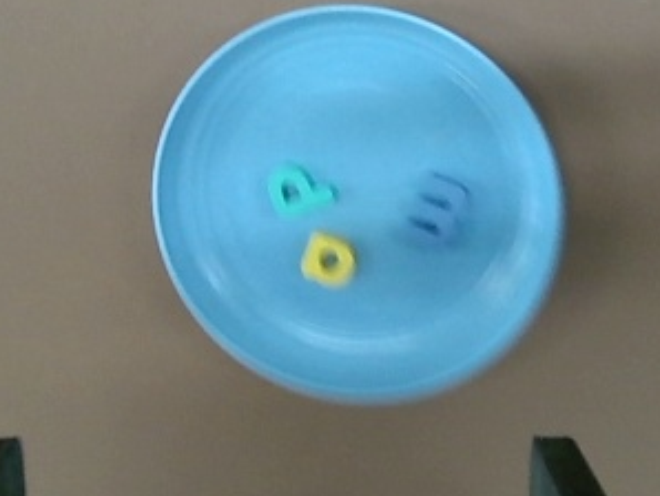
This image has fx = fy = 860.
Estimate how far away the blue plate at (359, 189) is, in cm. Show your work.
Actual size ≈ 19.7 cm
Edges: (153, 204), (563, 204)
Size in the image = 563 - 153 = 410 px
Distance from the camera = focal length × actual size / size in the image = 860 × 19.7 / 410 = 41.3 cm
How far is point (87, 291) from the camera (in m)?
0.469
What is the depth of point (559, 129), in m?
0.413
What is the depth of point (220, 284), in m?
0.439
